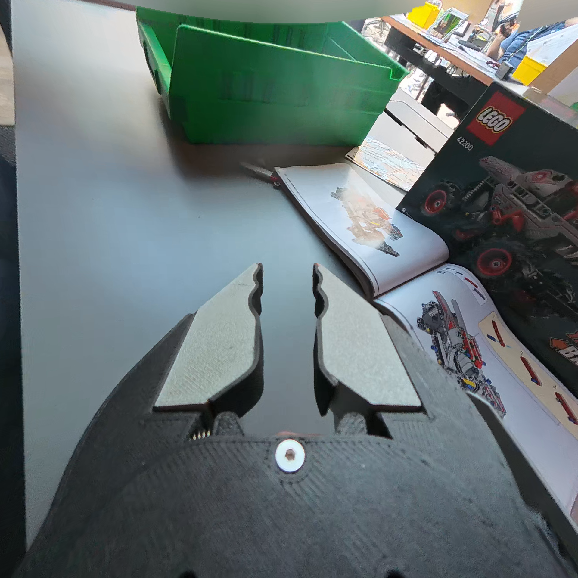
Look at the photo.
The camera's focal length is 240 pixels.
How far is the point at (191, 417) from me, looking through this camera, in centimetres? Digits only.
6
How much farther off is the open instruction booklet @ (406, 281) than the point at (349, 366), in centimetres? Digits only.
18
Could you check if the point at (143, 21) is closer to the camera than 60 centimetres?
yes
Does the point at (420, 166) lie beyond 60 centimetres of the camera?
no
